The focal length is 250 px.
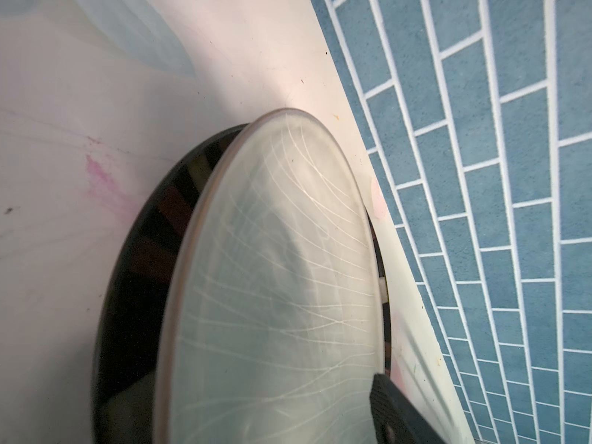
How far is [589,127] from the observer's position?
0.254 metres

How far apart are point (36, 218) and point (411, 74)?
13.18 inches

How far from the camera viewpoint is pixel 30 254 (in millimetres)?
78

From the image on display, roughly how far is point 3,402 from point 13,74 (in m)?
0.096

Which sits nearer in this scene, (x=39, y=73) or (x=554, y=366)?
(x=39, y=73)

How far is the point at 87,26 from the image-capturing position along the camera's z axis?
106 millimetres

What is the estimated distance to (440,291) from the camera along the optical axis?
1.456ft

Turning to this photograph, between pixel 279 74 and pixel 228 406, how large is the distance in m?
0.211

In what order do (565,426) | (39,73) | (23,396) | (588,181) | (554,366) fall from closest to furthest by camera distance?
(23,396) → (39,73) → (588,181) → (554,366) → (565,426)

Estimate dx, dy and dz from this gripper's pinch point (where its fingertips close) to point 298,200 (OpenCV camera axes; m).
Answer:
(0.003, -0.070, 0.070)

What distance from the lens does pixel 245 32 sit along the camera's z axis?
0.600 ft

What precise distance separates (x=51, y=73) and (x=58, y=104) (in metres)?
0.010

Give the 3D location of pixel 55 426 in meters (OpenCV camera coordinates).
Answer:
(-0.076, 0.060, 0.073)

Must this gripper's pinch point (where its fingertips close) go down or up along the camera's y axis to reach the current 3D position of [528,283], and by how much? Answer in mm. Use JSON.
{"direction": "down", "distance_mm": 27}

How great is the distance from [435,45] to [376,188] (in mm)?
147

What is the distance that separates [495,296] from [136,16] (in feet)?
1.732

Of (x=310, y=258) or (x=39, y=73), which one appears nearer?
(x=39, y=73)

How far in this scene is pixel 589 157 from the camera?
265 mm

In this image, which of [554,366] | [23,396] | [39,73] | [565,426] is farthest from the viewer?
[565,426]

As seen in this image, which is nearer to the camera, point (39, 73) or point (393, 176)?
point (39, 73)

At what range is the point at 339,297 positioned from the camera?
0.621 ft

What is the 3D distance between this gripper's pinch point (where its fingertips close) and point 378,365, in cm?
14.9

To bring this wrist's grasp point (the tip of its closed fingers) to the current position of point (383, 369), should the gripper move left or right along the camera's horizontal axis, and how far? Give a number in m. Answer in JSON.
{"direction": "right", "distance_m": 0.078}

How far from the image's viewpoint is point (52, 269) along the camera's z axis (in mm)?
81

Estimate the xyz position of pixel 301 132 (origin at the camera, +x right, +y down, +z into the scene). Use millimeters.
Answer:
(3, -50, 155)

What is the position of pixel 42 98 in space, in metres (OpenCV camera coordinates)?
(-0.089, -0.040, 0.090)

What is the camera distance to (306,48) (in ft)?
0.808
